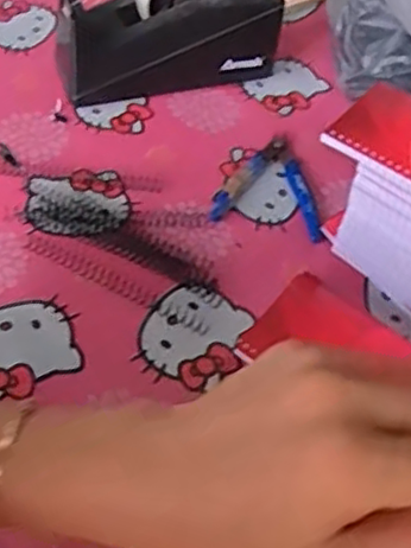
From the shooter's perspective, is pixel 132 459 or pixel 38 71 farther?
pixel 38 71

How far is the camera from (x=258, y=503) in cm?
27.2

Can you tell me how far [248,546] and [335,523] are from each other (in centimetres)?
3.4

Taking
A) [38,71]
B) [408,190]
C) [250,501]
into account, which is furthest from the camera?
[38,71]

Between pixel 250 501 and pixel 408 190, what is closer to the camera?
pixel 250 501

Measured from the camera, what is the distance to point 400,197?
51.6 cm

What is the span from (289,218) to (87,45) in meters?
0.231

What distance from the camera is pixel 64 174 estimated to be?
63.9cm

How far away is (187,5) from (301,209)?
210 millimetres

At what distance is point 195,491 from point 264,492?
0.088 feet

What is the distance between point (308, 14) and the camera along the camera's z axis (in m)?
0.827

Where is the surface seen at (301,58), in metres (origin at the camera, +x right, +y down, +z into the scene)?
(0.100, -0.224, 0.775)

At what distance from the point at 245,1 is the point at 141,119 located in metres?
0.143

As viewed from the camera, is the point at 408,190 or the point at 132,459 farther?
the point at 408,190

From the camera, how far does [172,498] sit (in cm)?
28.7

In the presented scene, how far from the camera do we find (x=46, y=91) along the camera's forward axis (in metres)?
0.691

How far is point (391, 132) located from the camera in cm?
53.2

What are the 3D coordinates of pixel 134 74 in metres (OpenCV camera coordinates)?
(-0.065, -0.183, 0.681)

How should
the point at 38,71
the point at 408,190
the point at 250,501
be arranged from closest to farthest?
the point at 250,501
the point at 408,190
the point at 38,71

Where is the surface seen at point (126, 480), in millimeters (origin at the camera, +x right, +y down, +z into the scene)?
(-29, 74, 294)

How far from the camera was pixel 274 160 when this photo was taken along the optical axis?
0.668 metres

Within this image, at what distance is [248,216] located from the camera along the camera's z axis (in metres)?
0.632

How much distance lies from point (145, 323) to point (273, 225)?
0.142m
